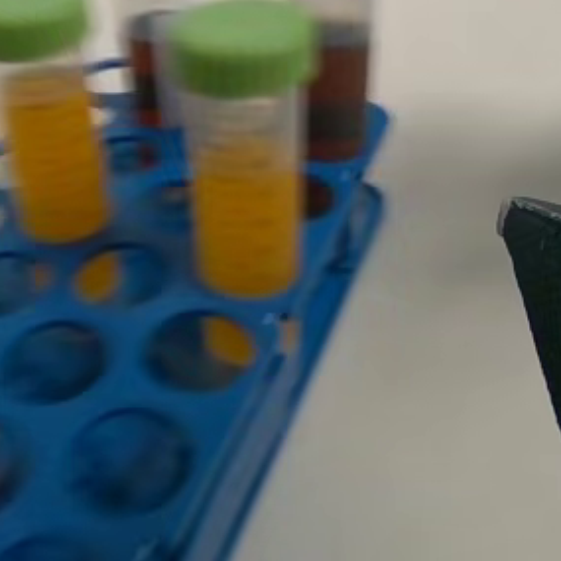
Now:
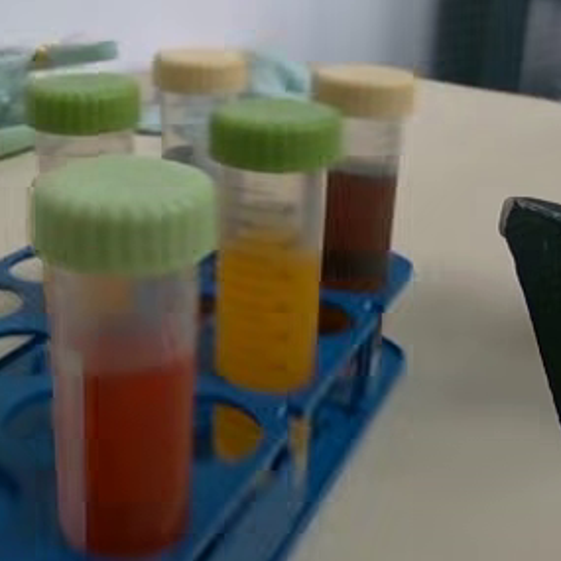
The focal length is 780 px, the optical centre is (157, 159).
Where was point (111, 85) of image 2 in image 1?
[53, 1]
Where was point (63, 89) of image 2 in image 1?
[4, 11]
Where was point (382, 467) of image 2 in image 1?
[370, 327]
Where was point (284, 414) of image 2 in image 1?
[274, 320]
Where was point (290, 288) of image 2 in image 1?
[270, 203]
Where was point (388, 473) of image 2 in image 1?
[376, 332]
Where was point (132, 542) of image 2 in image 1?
[142, 497]
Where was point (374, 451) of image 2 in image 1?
[362, 310]
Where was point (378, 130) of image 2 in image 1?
out of view
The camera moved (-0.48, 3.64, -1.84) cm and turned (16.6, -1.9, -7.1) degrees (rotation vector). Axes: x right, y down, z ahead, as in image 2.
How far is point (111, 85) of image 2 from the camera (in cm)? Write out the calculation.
Same point in image 1: (53, 1)
Lens distortion: small
With the camera's turn undone = (53, 1) rotated by (-16.6, 1.9, 7.1) degrees = (87, 219)
Disparity in y = 219 - 85 = 134 px
Pixels from centre = 219 - 159 = 60 px
Depth = (focal length * move down - pixels from centre * move ahead) / disparity = (780 * 3.64 - 60 * (-1.84)) / 134 = (2839.2 - (-110.4)) / 134 = 2949.6 / 134 = 22.0 cm
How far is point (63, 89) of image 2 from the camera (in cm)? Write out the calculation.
Same point in image 1: (4, 11)
Lens distortion: small
With the camera's turn undone = (4, 11) rotated by (-16.6, 1.9, 7.1) degrees = (38, 223)
Disparity in y = 223 - 89 = 134 px
Pixels from centre = 223 - 159 = 64 px
Depth = (focal length * move down - pixels from centre * move ahead) / disparity = (780 * 3.64 - 64 * (-1.84)) / 134 = (2839.2 - (-117.76)) / 134 = 2956.96 / 134 = 22.1 cm
